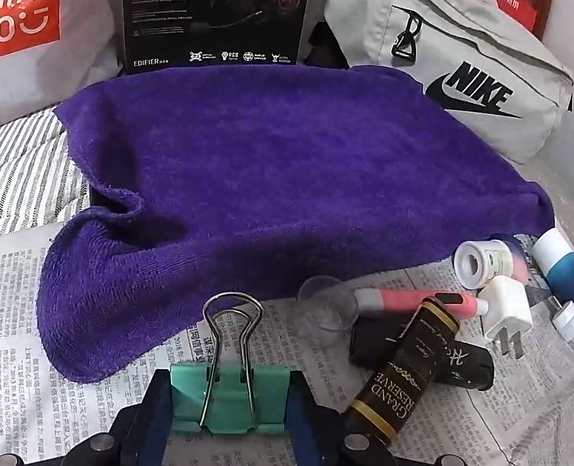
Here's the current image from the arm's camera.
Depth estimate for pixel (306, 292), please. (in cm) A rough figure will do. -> 15 centimetres, roughly.
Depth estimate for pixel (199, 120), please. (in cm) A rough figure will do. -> 25 centimetres, roughly.
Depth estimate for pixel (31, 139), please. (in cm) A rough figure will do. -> 22 centimetres, roughly.
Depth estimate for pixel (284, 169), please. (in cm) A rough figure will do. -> 22 centimetres, roughly.
